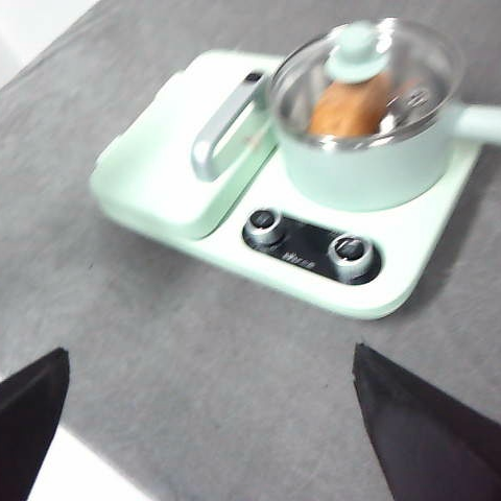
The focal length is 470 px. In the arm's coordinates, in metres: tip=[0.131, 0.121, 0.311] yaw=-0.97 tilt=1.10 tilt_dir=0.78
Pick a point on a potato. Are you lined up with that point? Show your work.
Potato: at (351, 108)
Spot straight below the gripper: below the image
Offset right in the image ≈ 0.072 m
Offset up in the image ≈ 0.289 m
Image right, in the arm's axes = (cos(yaw), sin(yaw)) = (cos(-0.97), sin(-0.97)) = (0.565, -0.825)
Image up, in the arm's axes = (-sin(yaw), cos(yaw)) = (0.825, 0.565)
Move = offset right × image right + offset up × image up = 0.072 × (0.565, -0.825) + 0.289 × (0.825, 0.565) = (0.279, 0.104) m
Target = tip + move = (0.131, 0.121) + (0.279, 0.104) = (0.410, 0.225) m
Distance to move = √(0.279² + 0.104²) = 0.298 m
Lined up (within 0.02 m)? 0.298 ≥ 0.02, so no
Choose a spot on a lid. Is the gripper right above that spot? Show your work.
Lid: at (411, 63)
Spot straight below the gripper: below the image
Offset right in the image ≈ 0.131 m
Offset up in the image ≈ 0.332 m
Image right, in the arm's axes = (cos(yaw), sin(yaw)) = (cos(-0.97), sin(-0.97)) = (0.565, -0.825)
Image up, in the arm's axes = (-sin(yaw), cos(yaw)) = (0.825, 0.565)
Move = offset right × image right + offset up × image up = 0.131 × (0.565, -0.825) + 0.332 × (0.825, 0.565) = (0.348, 0.080) m
Target = tip + move = (0.131, 0.121) + (0.348, 0.080) = (0.479, 0.201) m
Distance to move = √(0.348² + 0.080²) = 0.357 m
Lined up (within 0.02 m)? 0.357 ≥ 0.02, so no
